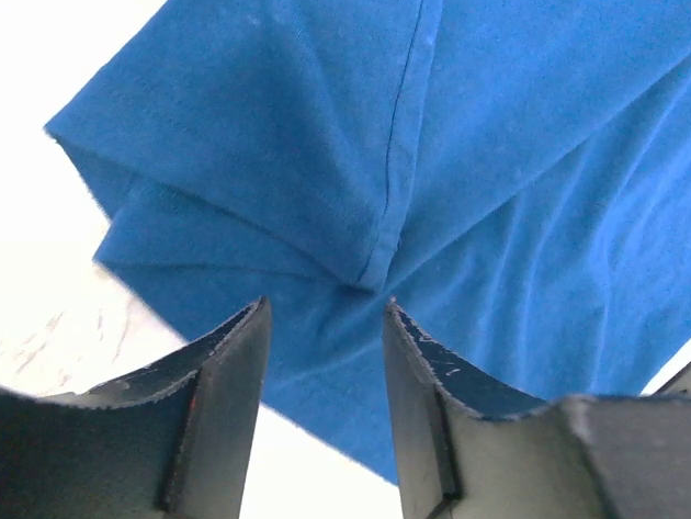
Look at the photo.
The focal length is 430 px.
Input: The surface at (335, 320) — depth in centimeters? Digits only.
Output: 18.4
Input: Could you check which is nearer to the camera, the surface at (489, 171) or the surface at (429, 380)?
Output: surface at (429, 380)
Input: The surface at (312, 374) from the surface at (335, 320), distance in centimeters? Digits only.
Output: 2.8
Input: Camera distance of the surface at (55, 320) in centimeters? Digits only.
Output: 15.3
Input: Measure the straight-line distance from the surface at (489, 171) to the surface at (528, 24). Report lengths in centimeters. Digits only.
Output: 6.0
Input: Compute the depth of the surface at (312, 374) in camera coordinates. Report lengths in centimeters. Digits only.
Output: 19.1
